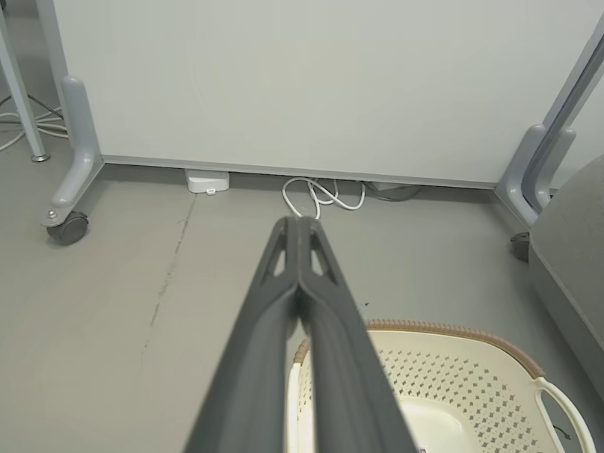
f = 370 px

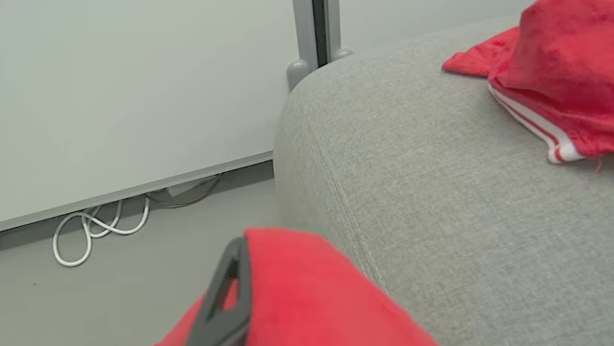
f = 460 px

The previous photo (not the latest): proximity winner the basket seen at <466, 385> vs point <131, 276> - The basket seen at <466, 385>
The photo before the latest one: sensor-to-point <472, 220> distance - 34.9 inches
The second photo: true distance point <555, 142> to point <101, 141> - 27.4 inches
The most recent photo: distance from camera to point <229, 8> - 28.5 inches
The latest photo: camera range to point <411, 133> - 14.3 inches
